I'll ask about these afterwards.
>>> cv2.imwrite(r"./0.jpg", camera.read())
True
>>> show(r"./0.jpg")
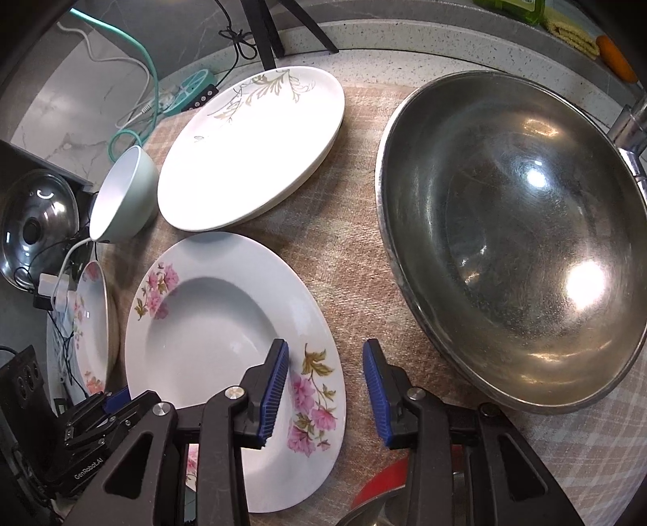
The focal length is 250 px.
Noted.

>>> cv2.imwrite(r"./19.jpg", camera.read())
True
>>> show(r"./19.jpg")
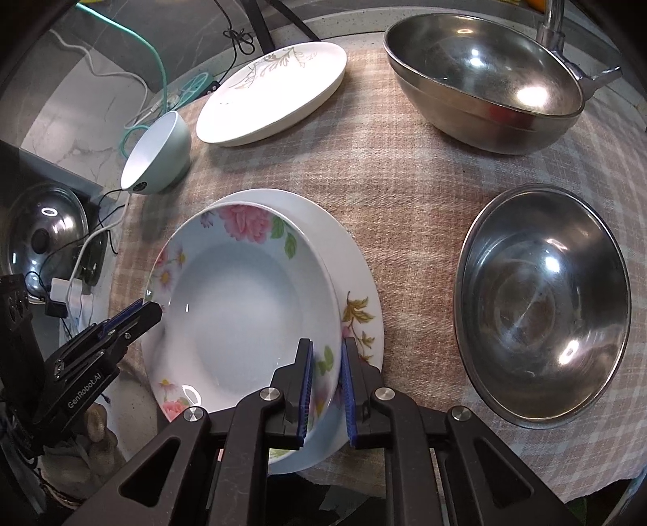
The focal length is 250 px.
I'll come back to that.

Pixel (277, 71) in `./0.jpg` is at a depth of 177 mm.
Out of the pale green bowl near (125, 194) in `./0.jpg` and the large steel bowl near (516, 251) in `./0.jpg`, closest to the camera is the large steel bowl.
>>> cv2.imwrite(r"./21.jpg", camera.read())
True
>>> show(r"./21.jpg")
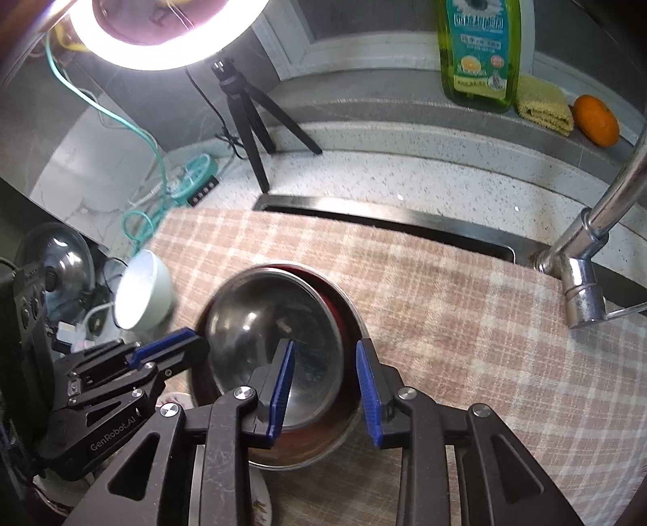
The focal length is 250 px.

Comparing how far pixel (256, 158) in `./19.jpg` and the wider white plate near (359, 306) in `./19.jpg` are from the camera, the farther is pixel (256, 158) in `./19.jpg`.
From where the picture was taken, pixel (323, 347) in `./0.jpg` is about 121 mm away.
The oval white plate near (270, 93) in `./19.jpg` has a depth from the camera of 230 mm.
